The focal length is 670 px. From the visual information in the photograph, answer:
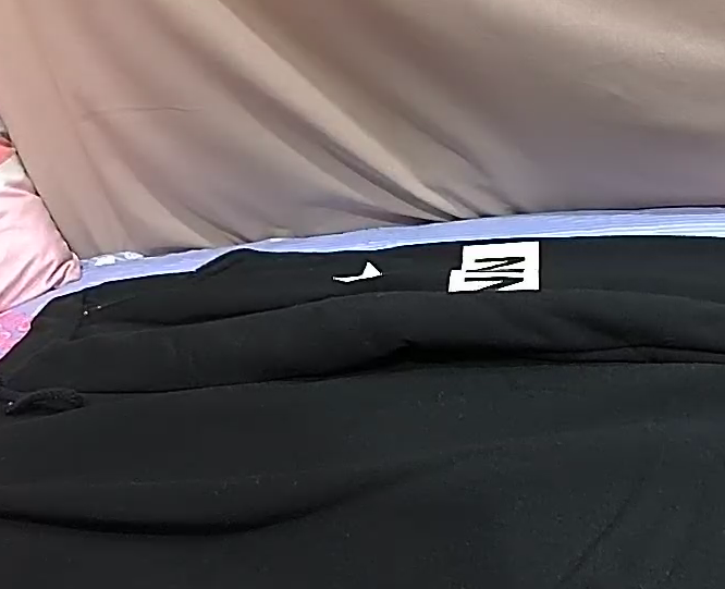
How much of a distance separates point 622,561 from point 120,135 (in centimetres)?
54.8

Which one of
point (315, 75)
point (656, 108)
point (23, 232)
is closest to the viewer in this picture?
point (656, 108)

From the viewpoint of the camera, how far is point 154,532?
24.1cm

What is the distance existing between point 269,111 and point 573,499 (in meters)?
0.40

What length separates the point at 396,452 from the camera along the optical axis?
9.92 inches

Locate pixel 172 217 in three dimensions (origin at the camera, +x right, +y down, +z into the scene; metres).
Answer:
(-0.182, -0.078, 0.626)

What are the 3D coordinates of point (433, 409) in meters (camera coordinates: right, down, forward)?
(0.029, 0.048, 0.273)

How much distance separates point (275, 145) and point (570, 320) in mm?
325

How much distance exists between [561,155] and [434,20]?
0.14 m

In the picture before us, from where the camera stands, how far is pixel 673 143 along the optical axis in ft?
1.41

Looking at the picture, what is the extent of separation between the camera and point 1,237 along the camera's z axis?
0.60 m

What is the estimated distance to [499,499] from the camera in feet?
0.72

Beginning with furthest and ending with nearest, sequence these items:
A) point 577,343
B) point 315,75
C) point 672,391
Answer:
1. point 315,75
2. point 577,343
3. point 672,391

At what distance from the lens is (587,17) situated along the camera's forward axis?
38.6 centimetres

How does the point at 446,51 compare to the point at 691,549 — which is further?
the point at 446,51

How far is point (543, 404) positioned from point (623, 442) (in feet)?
0.13

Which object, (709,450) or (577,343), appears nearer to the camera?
(709,450)

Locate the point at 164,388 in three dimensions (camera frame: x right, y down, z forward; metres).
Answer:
(-0.104, 0.046, 0.339)

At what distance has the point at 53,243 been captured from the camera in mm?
646

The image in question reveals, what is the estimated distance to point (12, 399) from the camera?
35.9 cm

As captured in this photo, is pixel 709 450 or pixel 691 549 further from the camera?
pixel 709 450

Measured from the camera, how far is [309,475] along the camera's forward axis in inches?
9.74

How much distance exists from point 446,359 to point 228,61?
32.5cm
